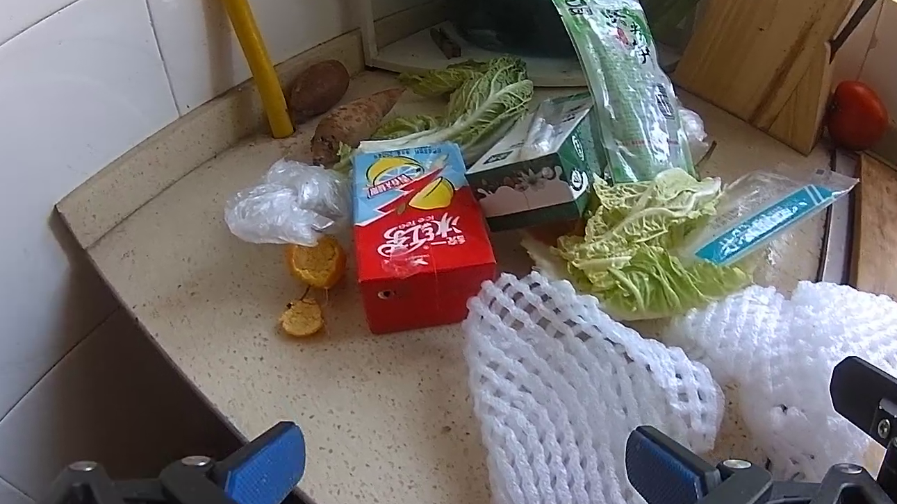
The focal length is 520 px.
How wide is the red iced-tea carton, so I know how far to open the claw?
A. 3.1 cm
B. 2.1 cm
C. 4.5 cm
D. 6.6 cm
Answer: D. 6.6 cm
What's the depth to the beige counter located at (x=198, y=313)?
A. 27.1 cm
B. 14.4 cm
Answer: A. 27.1 cm
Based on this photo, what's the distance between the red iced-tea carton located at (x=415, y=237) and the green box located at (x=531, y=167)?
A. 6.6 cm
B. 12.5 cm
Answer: A. 6.6 cm
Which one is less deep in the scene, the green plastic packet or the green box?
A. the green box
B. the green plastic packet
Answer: A. the green box
